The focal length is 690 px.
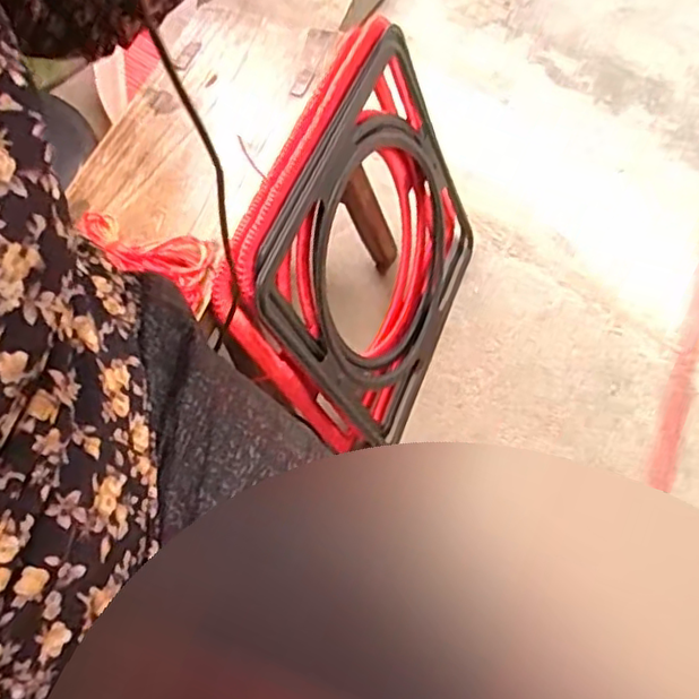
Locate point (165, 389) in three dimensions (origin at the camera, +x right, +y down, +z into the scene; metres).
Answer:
(-0.082, 0.018, 0.308)

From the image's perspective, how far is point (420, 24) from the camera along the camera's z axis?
1.218 m

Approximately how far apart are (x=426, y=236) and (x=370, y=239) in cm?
7.8

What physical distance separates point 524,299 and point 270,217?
43.6 cm

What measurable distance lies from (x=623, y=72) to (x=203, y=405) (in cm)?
110.2

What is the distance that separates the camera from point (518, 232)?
0.951 meters

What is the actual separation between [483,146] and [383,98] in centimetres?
40.3

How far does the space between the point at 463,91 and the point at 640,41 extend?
12.88 inches

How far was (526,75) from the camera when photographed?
3.858ft

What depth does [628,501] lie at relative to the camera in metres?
0.787

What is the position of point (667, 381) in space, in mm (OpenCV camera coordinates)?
(383, 39, 829)

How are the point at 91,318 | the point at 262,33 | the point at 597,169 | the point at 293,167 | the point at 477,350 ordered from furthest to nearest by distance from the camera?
1. the point at 597,169
2. the point at 477,350
3. the point at 262,33
4. the point at 293,167
5. the point at 91,318

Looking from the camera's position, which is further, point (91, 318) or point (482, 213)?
point (482, 213)

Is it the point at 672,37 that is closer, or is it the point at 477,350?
the point at 477,350

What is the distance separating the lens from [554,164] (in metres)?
1.070

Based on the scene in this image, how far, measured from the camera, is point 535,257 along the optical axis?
933mm

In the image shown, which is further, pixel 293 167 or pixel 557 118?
pixel 557 118

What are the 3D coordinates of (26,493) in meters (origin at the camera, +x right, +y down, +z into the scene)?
(-0.103, 0.046, 0.219)

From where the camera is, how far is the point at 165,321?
1.096 feet

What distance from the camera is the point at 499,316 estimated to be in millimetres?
889

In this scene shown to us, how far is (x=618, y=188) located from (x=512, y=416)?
448 mm

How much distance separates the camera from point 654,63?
114.8 centimetres

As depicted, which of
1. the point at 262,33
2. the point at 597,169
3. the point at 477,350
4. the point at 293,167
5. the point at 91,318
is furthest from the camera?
the point at 597,169
